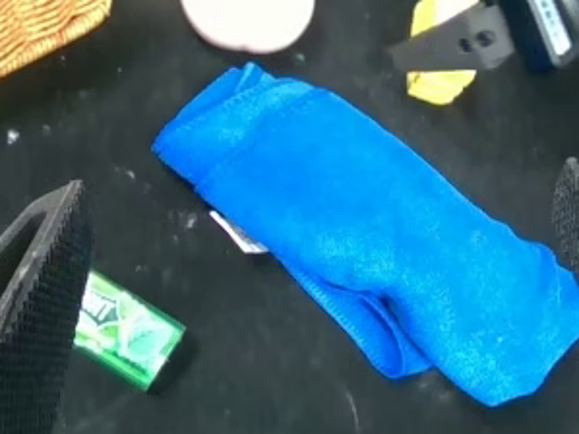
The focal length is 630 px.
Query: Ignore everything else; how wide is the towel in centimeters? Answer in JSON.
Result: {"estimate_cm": 8.4}
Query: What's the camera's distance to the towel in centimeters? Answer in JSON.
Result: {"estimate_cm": 26.2}
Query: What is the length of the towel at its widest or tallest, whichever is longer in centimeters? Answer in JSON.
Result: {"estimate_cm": 19.8}
